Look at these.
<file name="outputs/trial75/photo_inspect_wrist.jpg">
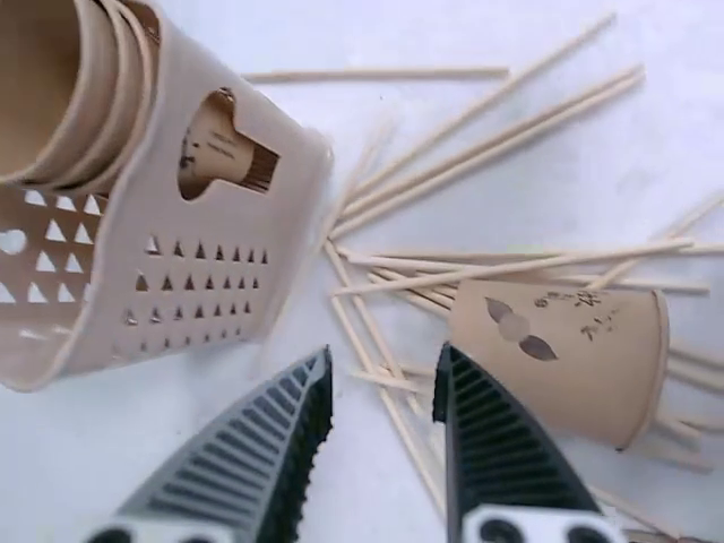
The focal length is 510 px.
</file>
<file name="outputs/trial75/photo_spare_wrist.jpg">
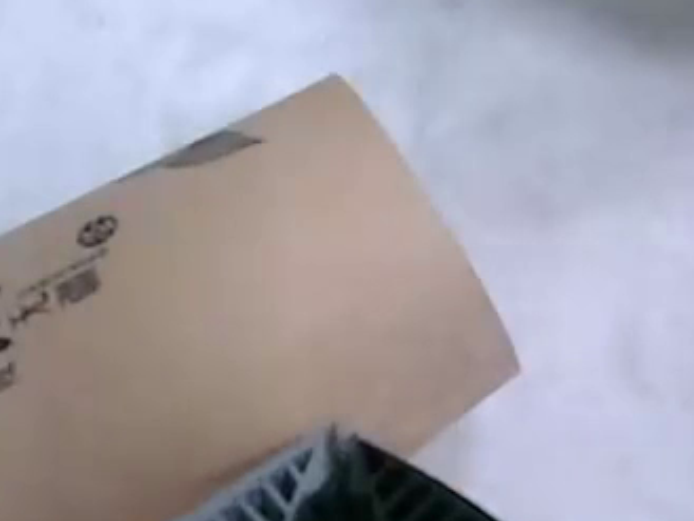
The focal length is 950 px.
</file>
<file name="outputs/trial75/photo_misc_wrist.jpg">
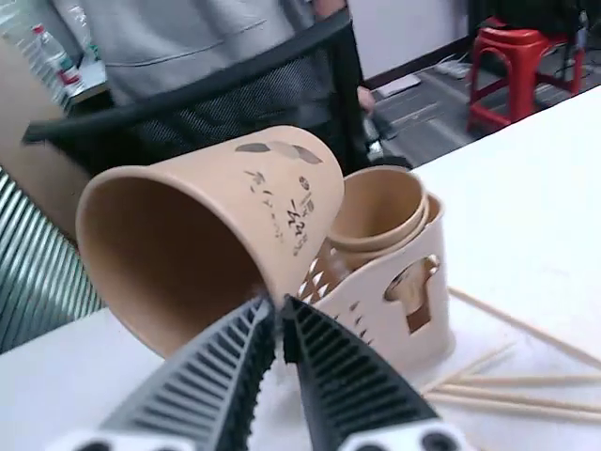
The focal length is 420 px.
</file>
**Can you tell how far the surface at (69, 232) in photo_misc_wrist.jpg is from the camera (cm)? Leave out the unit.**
109.3

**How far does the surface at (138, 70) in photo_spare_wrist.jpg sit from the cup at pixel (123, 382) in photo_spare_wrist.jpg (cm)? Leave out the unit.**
9.5

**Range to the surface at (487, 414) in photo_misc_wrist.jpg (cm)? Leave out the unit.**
32.1

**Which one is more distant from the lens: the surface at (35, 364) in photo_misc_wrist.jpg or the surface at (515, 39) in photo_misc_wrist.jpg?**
surface at (515, 39) in photo_misc_wrist.jpg

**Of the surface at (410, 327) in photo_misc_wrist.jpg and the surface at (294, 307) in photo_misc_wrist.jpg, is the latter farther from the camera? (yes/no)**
no

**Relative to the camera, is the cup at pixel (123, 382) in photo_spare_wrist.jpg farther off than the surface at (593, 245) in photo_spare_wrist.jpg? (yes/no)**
no

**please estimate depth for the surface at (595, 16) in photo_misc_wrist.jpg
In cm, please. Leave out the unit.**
132.1

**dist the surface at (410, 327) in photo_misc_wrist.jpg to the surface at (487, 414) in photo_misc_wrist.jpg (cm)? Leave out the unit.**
8.4

